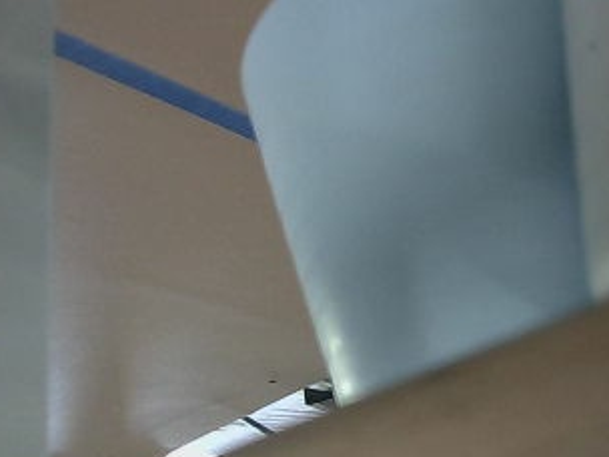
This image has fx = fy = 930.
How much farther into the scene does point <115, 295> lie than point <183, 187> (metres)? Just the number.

0.11

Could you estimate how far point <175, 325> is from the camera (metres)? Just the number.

0.62

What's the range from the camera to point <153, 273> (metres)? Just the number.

0.54

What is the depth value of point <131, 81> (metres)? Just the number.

0.37

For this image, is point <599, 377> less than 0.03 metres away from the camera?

No.

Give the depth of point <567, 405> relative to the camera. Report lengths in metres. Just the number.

0.08

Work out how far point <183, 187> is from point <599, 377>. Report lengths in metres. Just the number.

0.39

